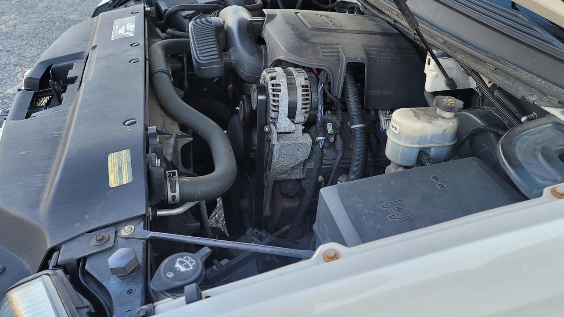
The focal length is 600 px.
Q1. How far does the black fuse box lie from the point of view of this shot (m)?
A1. 1.0 metres.

Q2. How far does the surface at (273,183) lie from the point of view of this shot (m)?
A2. 1.4 metres.

Q3. How far does the black rubber hose seen at (194,123) lie from the point of view of this shot (m)?
A3. 1.3 metres.

Q4. How far does the brake master cylinder lie from the point of view of this shot (m)?
A4. 1.1 metres.

Q5. How far does the engine cover seen at (346,49) lie from the point of view of this shot (m)?
A5. 1.3 metres.

Q6. How far does the surface at (532,218) lie from the point of view of this shot (m)?
A6. 0.8 metres.

